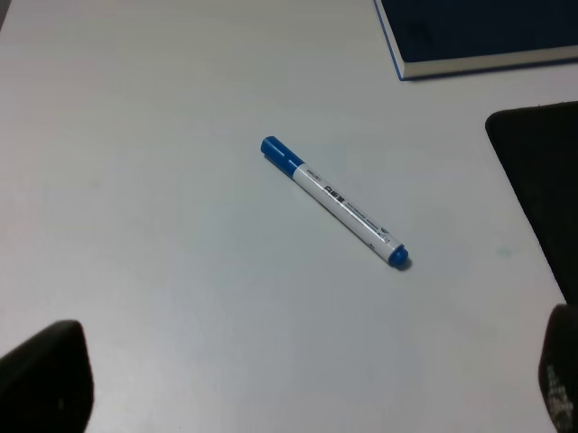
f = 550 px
Query: If the gripper moves 20 cm in the direction it points, is it still short of the dark teal notebook at (479, 31), or not?
Result: yes
Query: how far to the pen at (334, 201) from the fingertips
Round it.
Result: ~26 cm
Query: how far left-right is the dark teal notebook at (479, 31) relative to the hand
Round it.
Result: right by 16 cm
